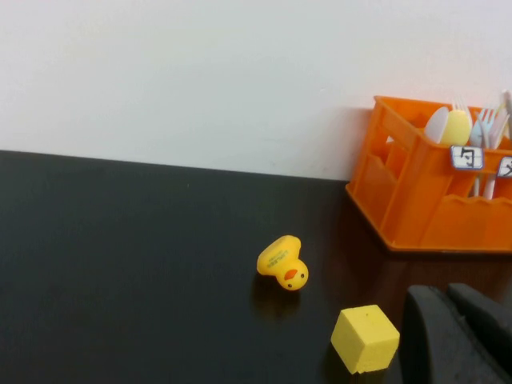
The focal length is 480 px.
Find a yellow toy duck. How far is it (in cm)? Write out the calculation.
Position in the image: (278, 262)
Endpoints: (266, 248), (308, 273)
Apparent size = √((308 - 266)² + (273 - 248)²) = 49 px
Real size ≈ 4.6 cm
Depth = focal length × real size / apparent size = 480 × 4.6 / 49 = 45.1 cm
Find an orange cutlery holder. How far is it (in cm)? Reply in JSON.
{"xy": [406, 186], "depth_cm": 51.7}
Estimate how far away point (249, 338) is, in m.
0.40
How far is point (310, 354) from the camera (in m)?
0.40
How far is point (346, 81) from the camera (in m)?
0.61
